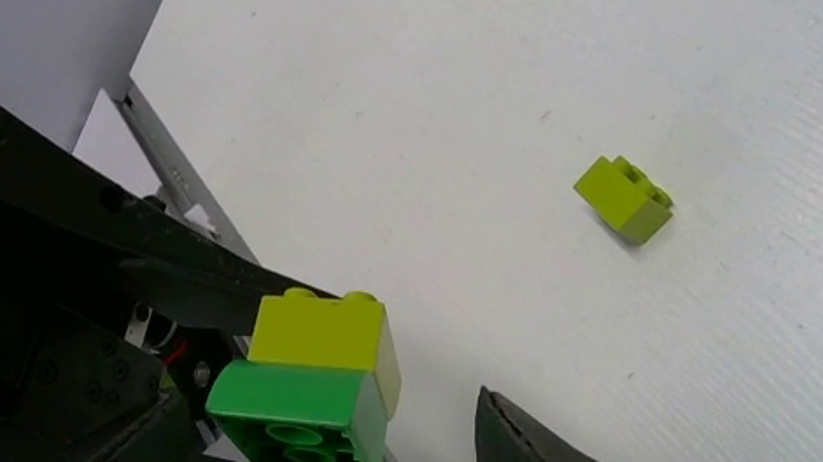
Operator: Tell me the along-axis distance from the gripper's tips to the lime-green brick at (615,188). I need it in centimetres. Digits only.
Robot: 15.8
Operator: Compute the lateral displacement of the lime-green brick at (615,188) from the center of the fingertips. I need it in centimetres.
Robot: 11.7 right
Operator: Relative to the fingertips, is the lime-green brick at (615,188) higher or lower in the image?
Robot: higher
